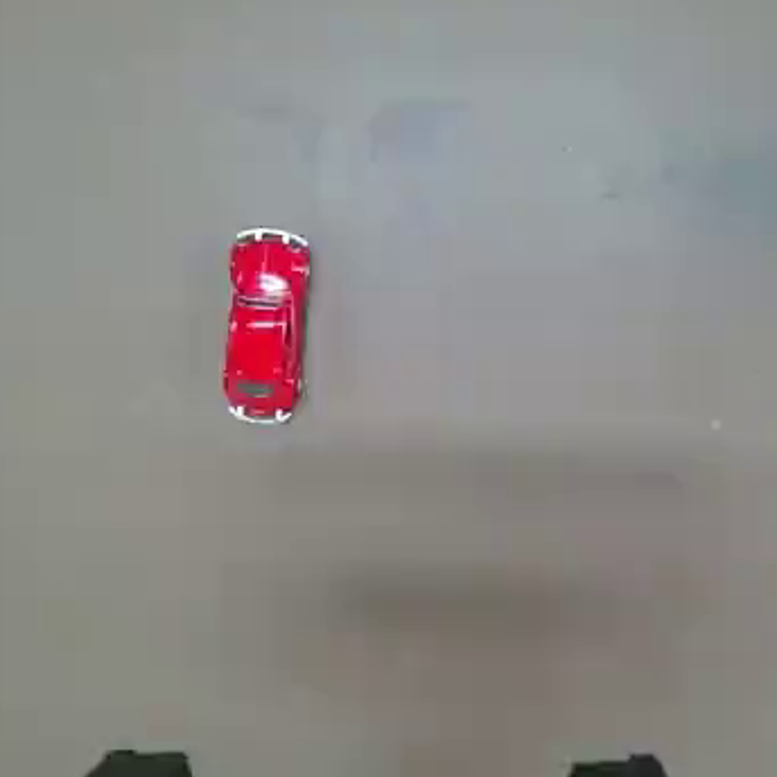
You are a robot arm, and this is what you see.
(1) Give me the width of the red toy car, please.
Solution: I'd say 4.2 cm.
(2) Give me the longest visible dimension of the red toy car.
Solution: 11.7 cm end to end.
